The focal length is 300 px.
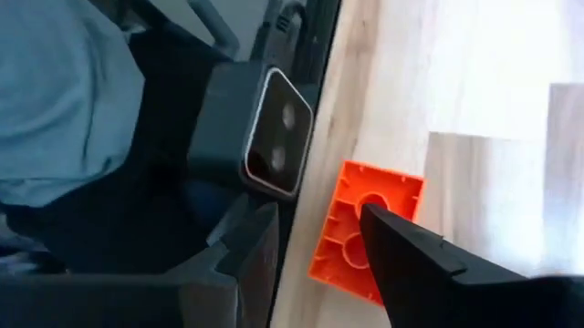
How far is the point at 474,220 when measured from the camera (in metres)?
0.118

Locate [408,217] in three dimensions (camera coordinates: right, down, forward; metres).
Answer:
(0.040, 0.018, 0.105)

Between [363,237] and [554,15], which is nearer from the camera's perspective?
[363,237]

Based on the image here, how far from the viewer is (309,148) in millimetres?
149

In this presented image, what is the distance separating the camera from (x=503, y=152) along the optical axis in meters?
0.121

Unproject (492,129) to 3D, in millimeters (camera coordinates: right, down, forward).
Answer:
(84, -15, 125)

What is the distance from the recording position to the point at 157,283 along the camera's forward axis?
0.116ft

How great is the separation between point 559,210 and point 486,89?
56 mm

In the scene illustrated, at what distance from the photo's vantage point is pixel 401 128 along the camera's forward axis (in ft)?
0.452

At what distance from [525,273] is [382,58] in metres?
0.111

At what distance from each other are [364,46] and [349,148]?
0.057 metres

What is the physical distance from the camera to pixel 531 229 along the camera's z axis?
111 millimetres

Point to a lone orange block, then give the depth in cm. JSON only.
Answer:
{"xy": [343, 224], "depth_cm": 11.2}

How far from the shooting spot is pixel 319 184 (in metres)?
0.144

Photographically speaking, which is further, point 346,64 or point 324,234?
point 346,64

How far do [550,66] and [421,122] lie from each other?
5.6 cm

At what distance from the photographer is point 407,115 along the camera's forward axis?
13.9cm
